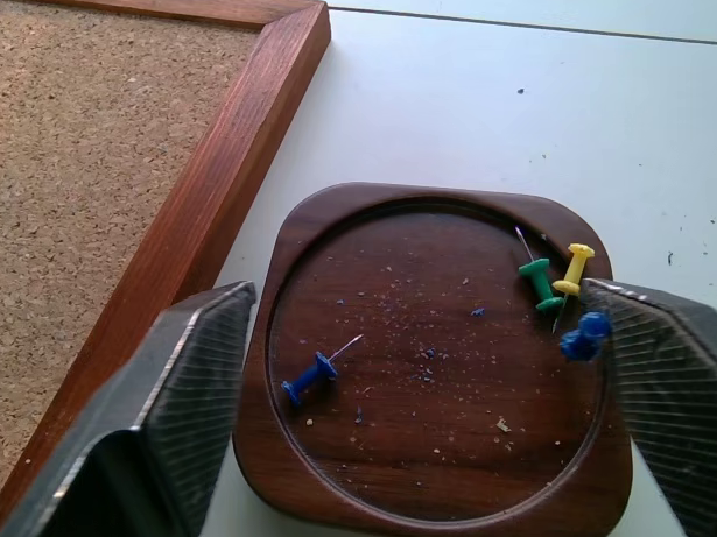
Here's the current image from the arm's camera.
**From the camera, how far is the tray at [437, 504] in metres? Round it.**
Along the camera's viewing axis, the tray at [437, 504] is 0.10 metres out.

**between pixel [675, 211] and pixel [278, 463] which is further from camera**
Checking pixel [675, 211] against pixel [278, 463], the farther from the camera turns out to be pixel [675, 211].

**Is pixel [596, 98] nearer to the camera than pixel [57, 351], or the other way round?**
Pixel [57, 351] and pixel [596, 98] differ in depth, and the closer of them is pixel [57, 351].

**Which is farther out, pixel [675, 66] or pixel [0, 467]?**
Comparing pixel [675, 66] with pixel [0, 467], the object at greater depth is pixel [675, 66].

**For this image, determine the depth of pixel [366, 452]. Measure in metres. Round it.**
The depth at pixel [366, 452] is 0.11 metres.

